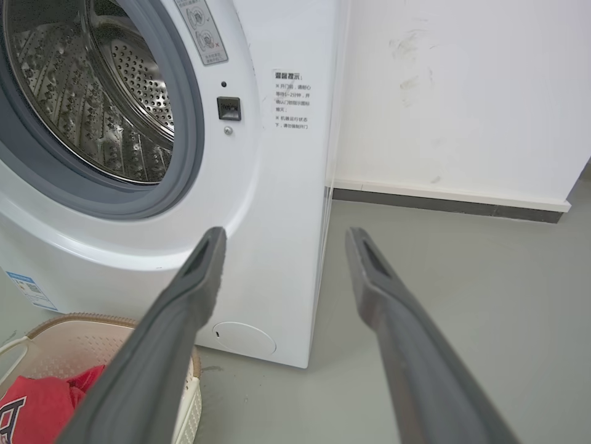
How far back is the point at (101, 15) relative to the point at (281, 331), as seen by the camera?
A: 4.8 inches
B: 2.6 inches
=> A
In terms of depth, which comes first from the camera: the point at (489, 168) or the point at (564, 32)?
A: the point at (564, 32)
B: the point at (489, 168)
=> A
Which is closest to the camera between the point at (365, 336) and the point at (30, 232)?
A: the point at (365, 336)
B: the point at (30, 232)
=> B
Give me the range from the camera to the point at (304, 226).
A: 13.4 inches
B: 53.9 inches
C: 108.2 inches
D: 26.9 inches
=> A
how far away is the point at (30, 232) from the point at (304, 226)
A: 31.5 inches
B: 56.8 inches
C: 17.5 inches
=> C
